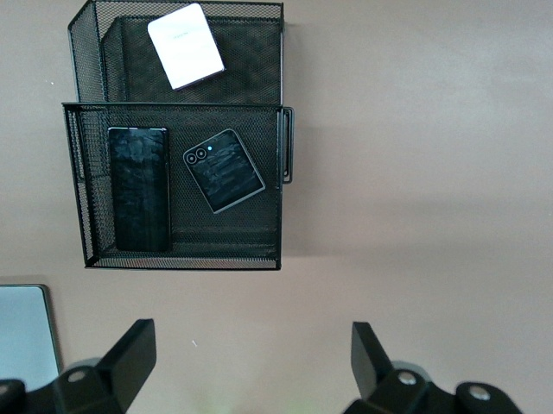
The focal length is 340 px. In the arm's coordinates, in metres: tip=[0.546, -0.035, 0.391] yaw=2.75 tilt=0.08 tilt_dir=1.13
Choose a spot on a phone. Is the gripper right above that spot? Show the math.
Phone: pixel (219, 163)
Going straight down, the gripper lands at: (270, 198)
Offset right in the picture ≈ -0.056 m
Offset up in the picture ≈ 0.065 m
Picture right, in the arm's axes = (cos(yaw), sin(yaw)) = (cos(2.75), sin(2.75)) = (-0.924, 0.382)
Picture up, in the arm's axes = (-sin(yaw), cos(yaw)) = (-0.382, -0.924)
Move = offset right * picture right + offset up * picture up = -0.056 * (-0.924, 0.382) + 0.065 * (-0.382, -0.924) = (0.027, -0.081) m
Target = tip + move = (0.546, -0.035) + (0.027, -0.081) = (0.573, -0.116) m
Length of the move = sqrt(0.027^2 + (-0.081)^2) = 0.085 m
Lined up (within 0.02 m)? 0.085 >= 0.02, so no
